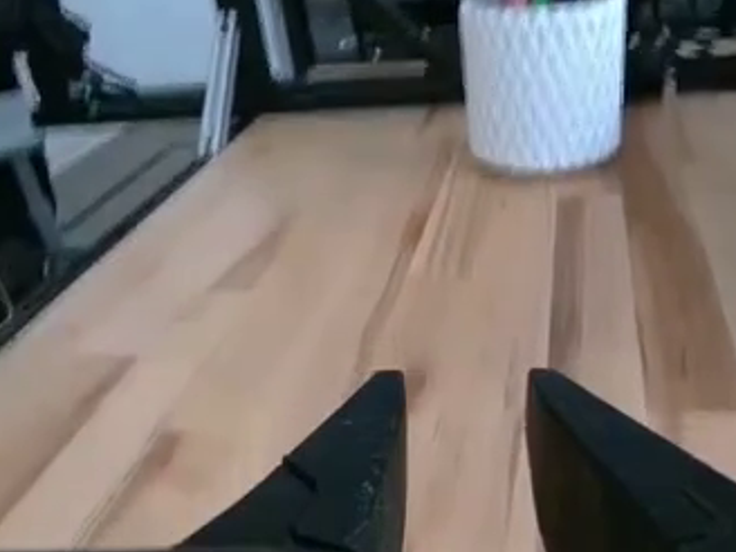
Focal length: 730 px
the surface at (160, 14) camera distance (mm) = 2682
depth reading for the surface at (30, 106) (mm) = 871
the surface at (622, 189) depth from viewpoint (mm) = 512
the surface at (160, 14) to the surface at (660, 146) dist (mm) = 2479
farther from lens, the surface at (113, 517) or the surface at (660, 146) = surface at (660, 146)
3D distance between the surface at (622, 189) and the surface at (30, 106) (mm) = 691
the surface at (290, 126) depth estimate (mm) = 746
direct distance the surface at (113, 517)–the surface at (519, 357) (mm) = 197
